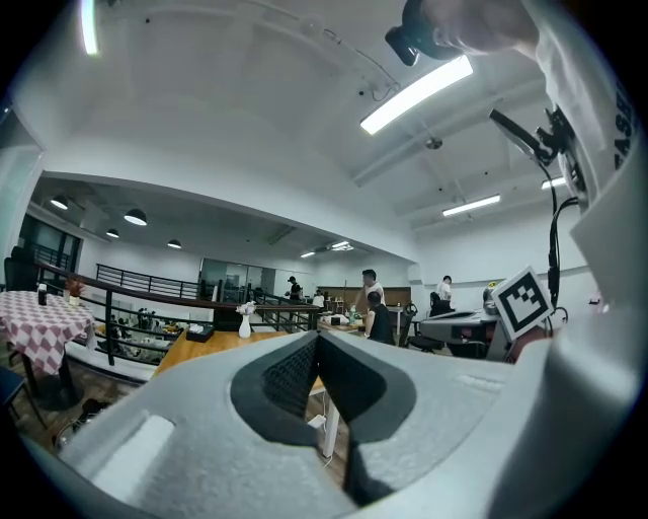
Question: Depth check: which is nearer the camera, point (438, 167) or point (455, 303)?
A) point (455, 303)
B) point (438, 167)
Answer: B)

Question: What's the depth of point (201, 236) in this frame?
A) 8.04 m
B) 5.22 m
C) 3.38 m
Answer: B)

Question: Which is closest to the camera between point (433, 273) and point (326, 184)?
A) point (433, 273)
B) point (326, 184)
Answer: B)

